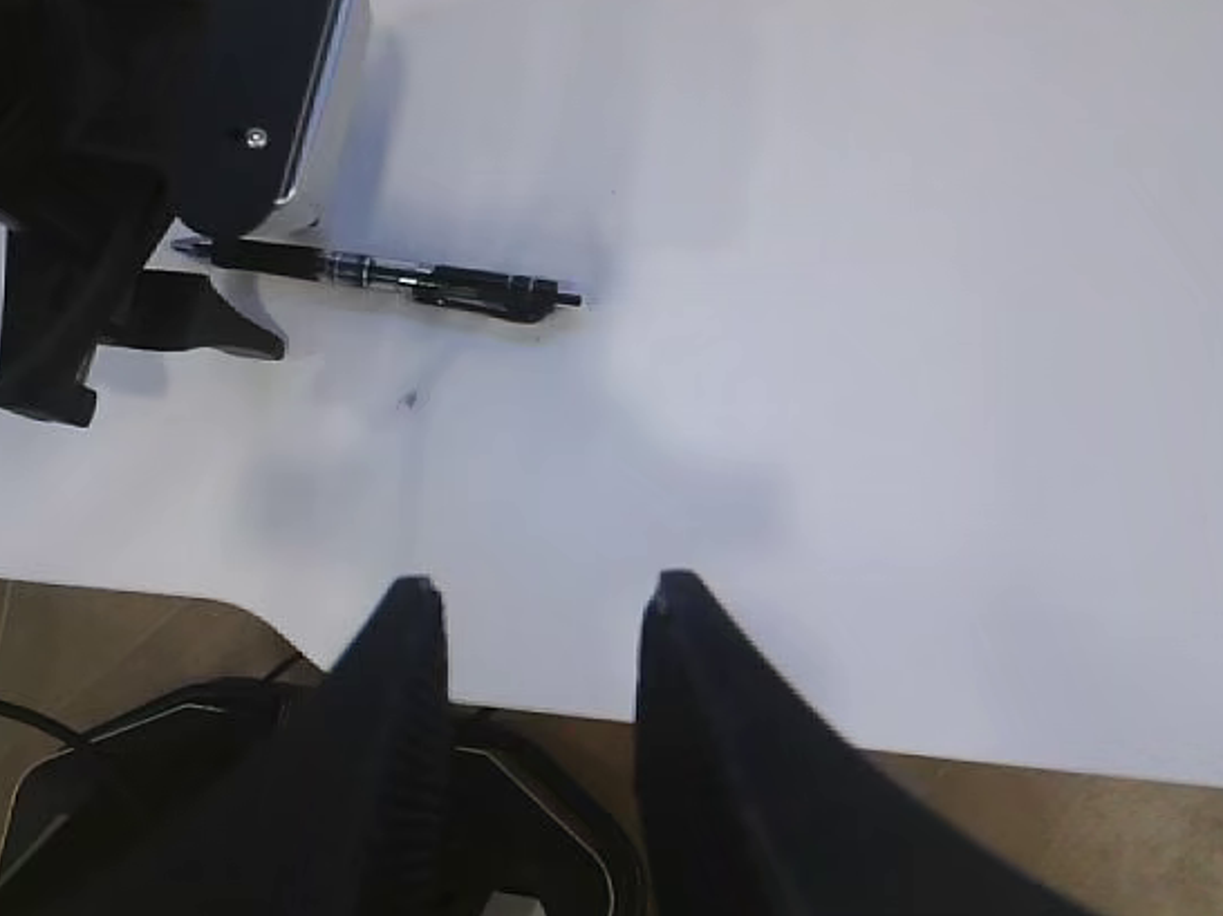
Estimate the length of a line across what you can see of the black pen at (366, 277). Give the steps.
Real span ≈ 14.4 cm
Opposite edges: (181, 252), (578, 306)
Span in pixels = sqrt((578 - 181)^2 + (306 - 252)^2) = 401 px
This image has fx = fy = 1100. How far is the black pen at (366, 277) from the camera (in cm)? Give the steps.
Distance from the camera = focal length * real span / span in pixels = 1100 * 14.4 / 401 = 39.5 cm
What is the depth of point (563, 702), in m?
0.349
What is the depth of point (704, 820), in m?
0.086
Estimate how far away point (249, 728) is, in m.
1.012
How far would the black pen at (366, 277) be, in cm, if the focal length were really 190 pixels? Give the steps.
Distance from the camera = focal length * real span / span in pixels = 190 * 14.4 / 401 = 6.8 cm
